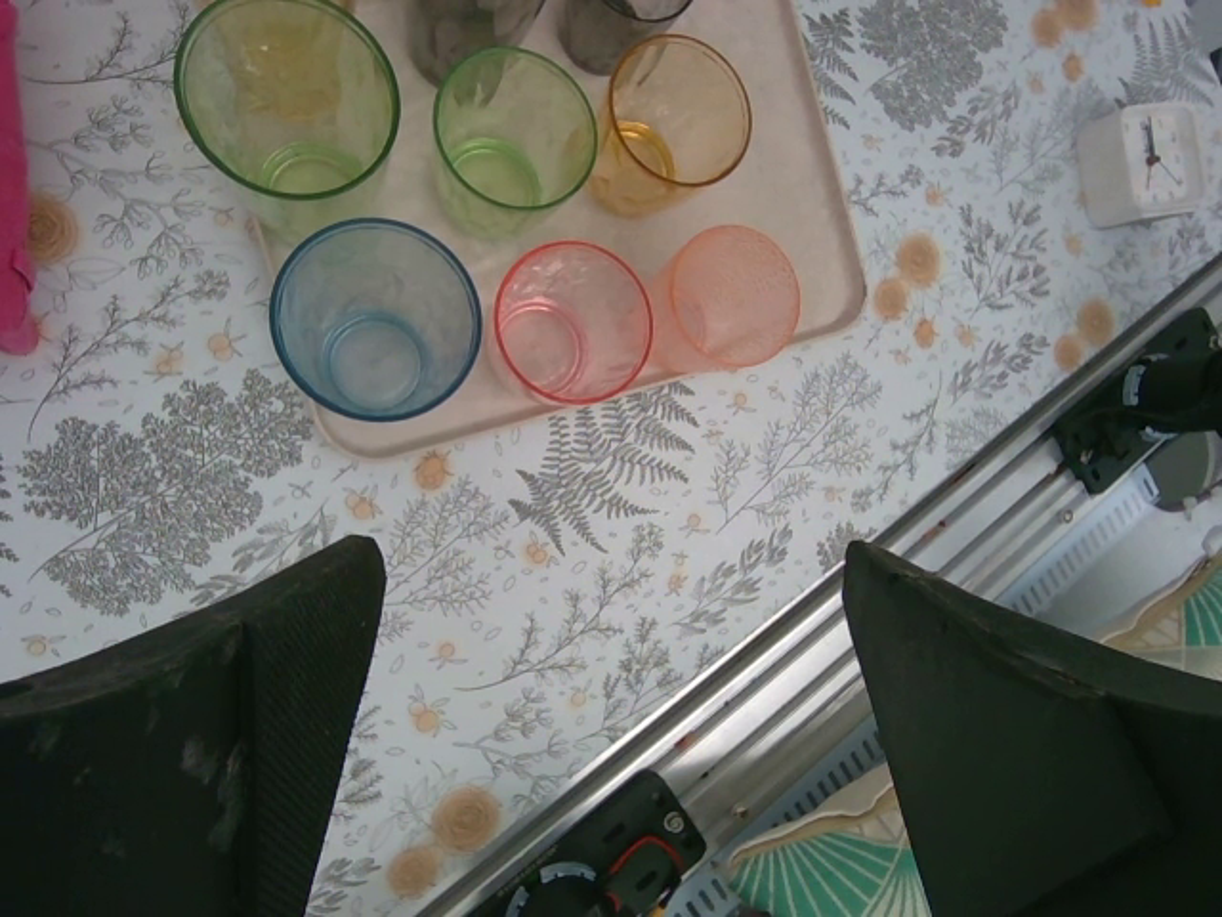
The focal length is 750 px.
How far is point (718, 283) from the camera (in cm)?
41.5
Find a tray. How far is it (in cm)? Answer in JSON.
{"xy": [783, 191], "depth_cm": 52.1}
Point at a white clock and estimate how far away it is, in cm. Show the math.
Pixel: (1138, 153)
Edge pixels: (1130, 106), (1151, 216)
Size in pixels = sqrt((1151 - 1130)^2 + (216 - 106)^2) = 112 px
True size ≈ 8.9 cm
Distance from the camera = focal length * true size / size in pixels = 750 * 8.9 / 112 = 59.6 cm
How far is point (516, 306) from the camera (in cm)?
45.6
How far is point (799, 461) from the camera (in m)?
0.524
